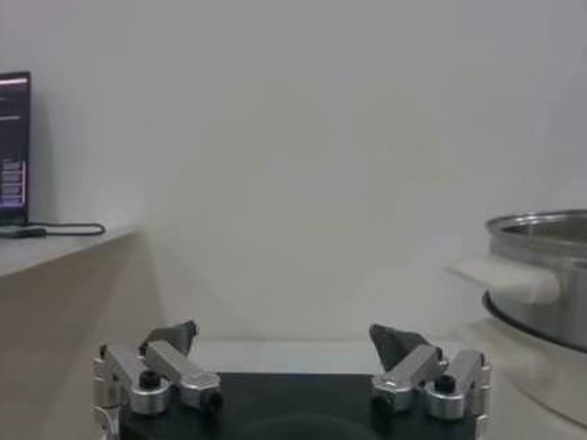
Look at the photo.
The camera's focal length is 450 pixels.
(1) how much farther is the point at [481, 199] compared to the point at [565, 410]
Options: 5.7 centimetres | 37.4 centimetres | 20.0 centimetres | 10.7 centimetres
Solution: 37.4 centimetres
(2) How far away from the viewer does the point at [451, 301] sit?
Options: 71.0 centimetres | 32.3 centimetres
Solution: 71.0 centimetres
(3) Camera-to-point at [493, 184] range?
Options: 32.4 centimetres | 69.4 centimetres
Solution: 69.4 centimetres
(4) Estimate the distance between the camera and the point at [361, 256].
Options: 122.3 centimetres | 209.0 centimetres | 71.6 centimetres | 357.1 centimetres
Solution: 71.6 centimetres
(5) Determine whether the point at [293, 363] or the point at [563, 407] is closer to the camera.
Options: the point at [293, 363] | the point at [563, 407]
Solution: the point at [563, 407]
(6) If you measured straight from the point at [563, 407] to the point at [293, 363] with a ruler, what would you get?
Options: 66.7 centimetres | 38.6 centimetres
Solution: 38.6 centimetres
